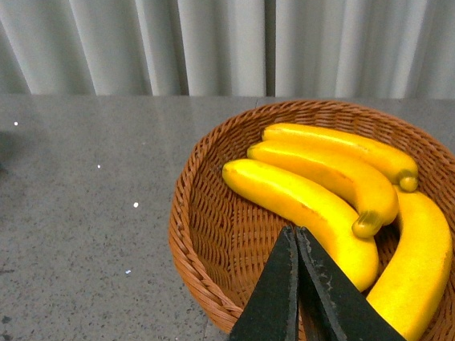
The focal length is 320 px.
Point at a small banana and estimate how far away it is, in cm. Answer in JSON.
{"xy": [398, 166], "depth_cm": 31.4}
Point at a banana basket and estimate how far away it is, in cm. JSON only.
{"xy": [223, 236], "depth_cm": 28.8}
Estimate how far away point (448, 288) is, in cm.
24.3
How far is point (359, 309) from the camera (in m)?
0.066
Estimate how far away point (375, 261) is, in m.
0.228
